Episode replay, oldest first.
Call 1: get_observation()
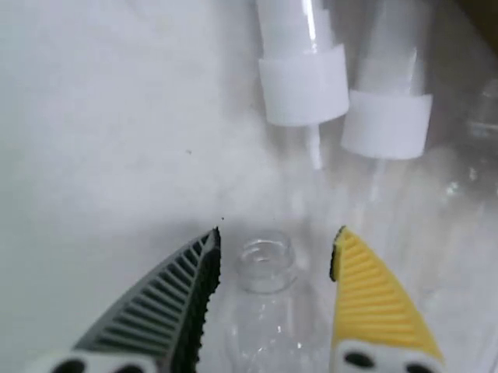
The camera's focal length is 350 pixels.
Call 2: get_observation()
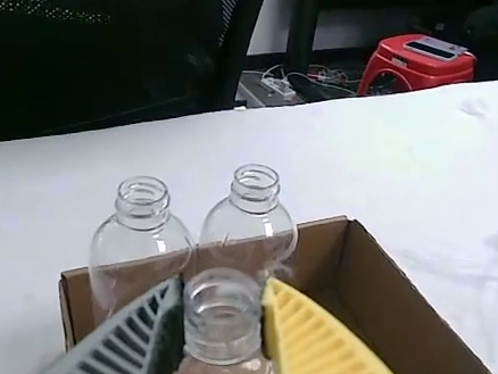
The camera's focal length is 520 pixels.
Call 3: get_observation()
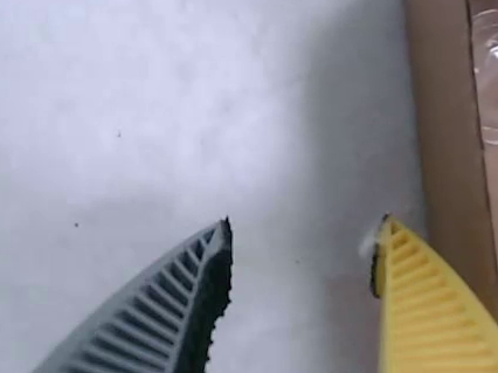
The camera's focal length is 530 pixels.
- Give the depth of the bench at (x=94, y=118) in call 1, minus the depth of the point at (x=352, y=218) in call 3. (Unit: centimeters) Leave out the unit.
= -4
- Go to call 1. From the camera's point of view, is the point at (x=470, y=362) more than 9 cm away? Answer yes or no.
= Yes
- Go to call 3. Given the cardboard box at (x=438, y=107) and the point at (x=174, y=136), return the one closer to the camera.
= cardboard box at (x=438, y=107)
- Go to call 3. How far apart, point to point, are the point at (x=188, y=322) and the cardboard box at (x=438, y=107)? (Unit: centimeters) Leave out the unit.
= 8
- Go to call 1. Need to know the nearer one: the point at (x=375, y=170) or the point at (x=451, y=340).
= point at (x=375, y=170)
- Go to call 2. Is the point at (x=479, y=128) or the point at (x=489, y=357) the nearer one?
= point at (x=489, y=357)
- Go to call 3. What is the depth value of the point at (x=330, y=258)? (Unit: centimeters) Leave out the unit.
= 16
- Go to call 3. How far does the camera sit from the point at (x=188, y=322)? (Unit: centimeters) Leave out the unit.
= 10
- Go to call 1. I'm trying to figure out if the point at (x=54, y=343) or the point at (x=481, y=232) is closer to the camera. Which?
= point at (x=481, y=232)
